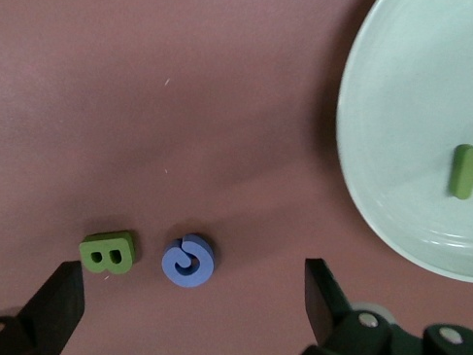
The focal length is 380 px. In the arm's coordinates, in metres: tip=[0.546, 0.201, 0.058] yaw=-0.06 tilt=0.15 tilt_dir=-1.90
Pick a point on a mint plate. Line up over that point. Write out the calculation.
Mint plate: at (410, 68)
Where the gripper would land: (203, 201)
Error right in the picture ~ 0.111 m
Error up in the picture ~ 0.080 m
Picture right, in the arm's axes = (cos(yaw), sin(yaw)) = (cos(-0.06), sin(-0.06)) = (0.998, -0.060)
Picture up, in the arm's axes = (-sin(yaw), cos(yaw)) = (0.060, 0.998)
Move = error right * picture right + error up * picture up = 0.111 * (0.998, -0.060) + 0.080 * (0.060, 0.998) = (0.116, 0.073) m
New position = tip + move = (0.546, 0.201) + (0.116, 0.073) = (0.662, 0.274) m
Distance to move = sqrt(0.116**2 + 0.073**2) = 0.137 m
Lined up before moving (within 0.02 m)? 0.137 >= 0.02, so no
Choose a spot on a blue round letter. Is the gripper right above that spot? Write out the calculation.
Blue round letter: at (187, 260)
Where the gripper would land: (203, 201)
Error right in the picture ~ -0.010 m
Error up in the picture ~ -0.036 m
Picture right, in the arm's axes = (cos(yaw), sin(yaw)) = (cos(-0.06), sin(-0.06)) = (0.998, -0.060)
Picture up, in the arm's axes = (-sin(yaw), cos(yaw)) = (0.060, 0.998)
Move = error right * picture right + error up * picture up = -0.010 * (0.998, -0.060) + (-0.036) * (0.060, 0.998) = (-0.012, -0.035) m
New position = tip + move = (0.546, 0.201) + (-0.012, -0.035) = (0.534, 0.166) m
Distance to move = sqrt((-0.012)**2 + (-0.035)**2) = 0.037 m
Lined up (within 0.02 m)? 0.037 >= 0.02, so no
